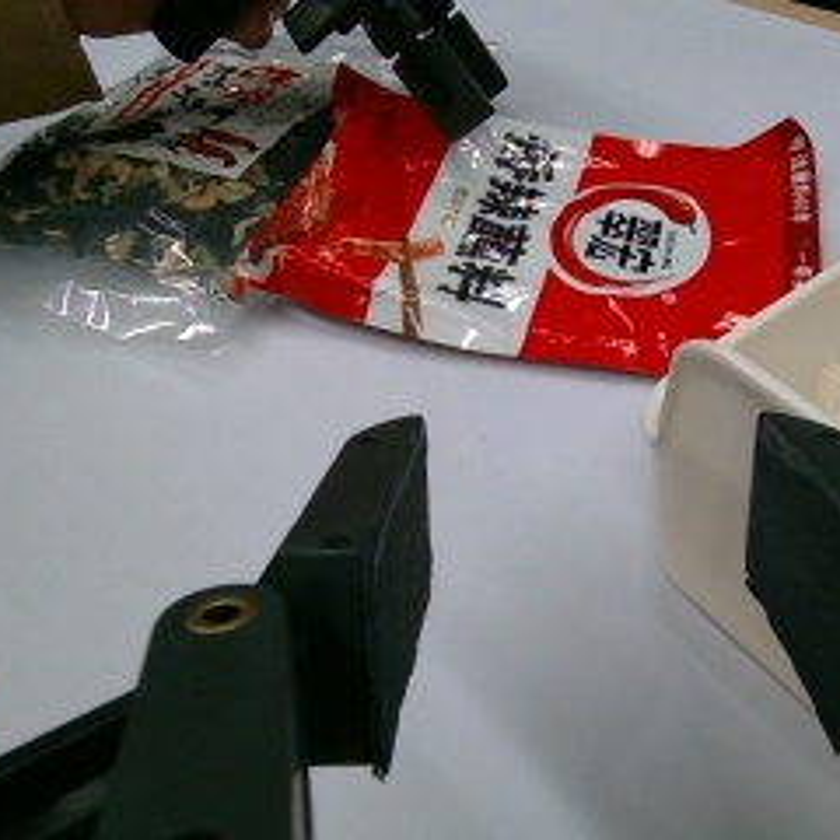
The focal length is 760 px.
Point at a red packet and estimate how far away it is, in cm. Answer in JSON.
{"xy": [540, 243], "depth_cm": 30.4}
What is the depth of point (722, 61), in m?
0.423
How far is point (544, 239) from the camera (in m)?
0.305
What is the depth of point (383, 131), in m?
0.323
